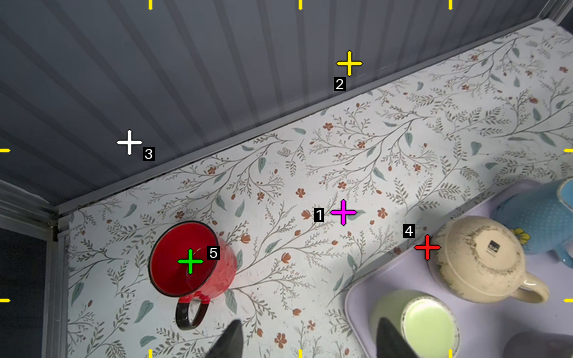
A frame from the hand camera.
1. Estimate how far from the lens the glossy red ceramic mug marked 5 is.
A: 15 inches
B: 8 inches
A: 15 inches
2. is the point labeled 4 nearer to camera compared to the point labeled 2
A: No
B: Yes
B: Yes
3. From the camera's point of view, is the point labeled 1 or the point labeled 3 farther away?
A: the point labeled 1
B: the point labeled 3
B: the point labeled 3
